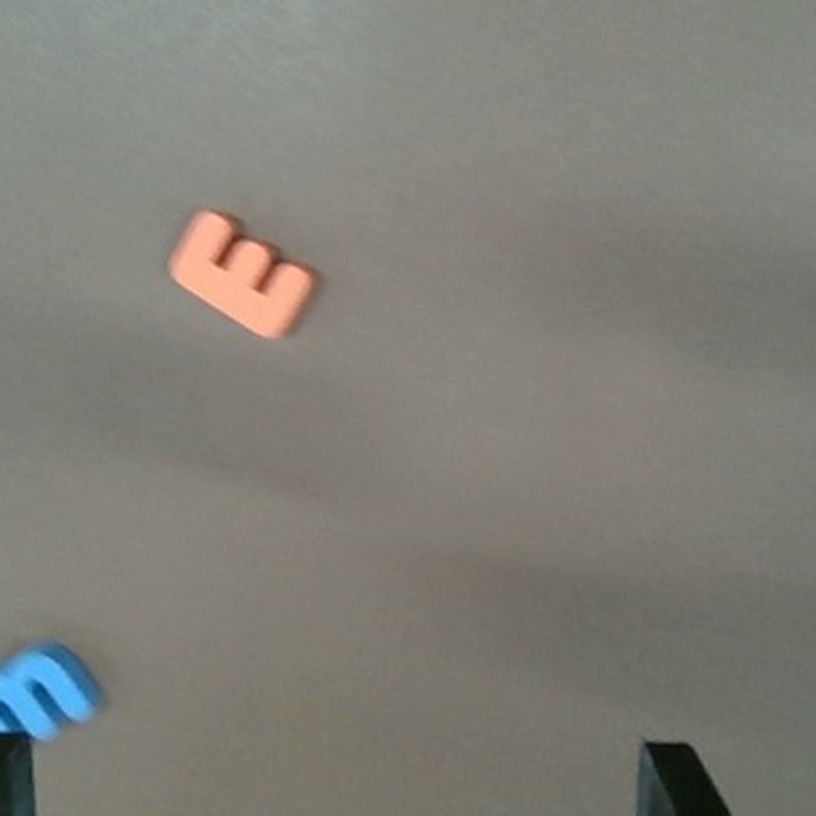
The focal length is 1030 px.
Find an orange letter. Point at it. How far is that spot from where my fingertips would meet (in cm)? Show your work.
Where the fingertips would meet: pixel (337, 791), depth ≈ 16.4 cm
Orange letter: pixel (229, 272), depth ≈ 25.7 cm
Ahead = object depth − fingertip depth = 25.7 − 16.4 = 9.3 cm
Right of the fingertips ≈ -3.2 cm
Down from the fingertips ≈ -9.4 cm
Total distance = √(ahead² + right² + down²) = √(9.3² + (-3.2)² + (-9.4)²) = 13.6 cm
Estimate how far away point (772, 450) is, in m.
0.261
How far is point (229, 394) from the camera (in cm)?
27.3
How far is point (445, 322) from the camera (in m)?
0.262
